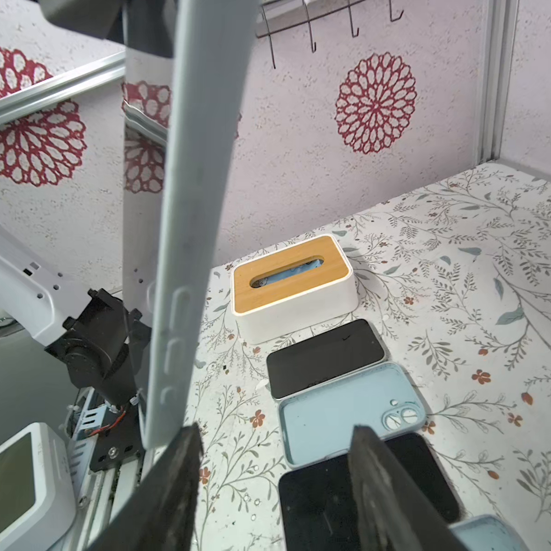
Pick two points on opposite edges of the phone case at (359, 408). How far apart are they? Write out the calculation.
Real size ~ 15.2 cm
Edges: (282, 434), (414, 391)
Apparent size = sqrt((414 - 282)**2 + (434 - 391)**2) = 139 px
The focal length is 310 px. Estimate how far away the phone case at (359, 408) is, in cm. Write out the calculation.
Depth = focal length * real size / apparent size = 310 * 15.2 / 139 = 33.9 cm
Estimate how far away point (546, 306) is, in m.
0.368
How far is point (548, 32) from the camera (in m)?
0.513
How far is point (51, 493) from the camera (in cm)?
32.5
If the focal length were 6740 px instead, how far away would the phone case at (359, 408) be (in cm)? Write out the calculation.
Depth = focal length * real size / apparent size = 6740 * 15.2 / 139 = 737.0 cm
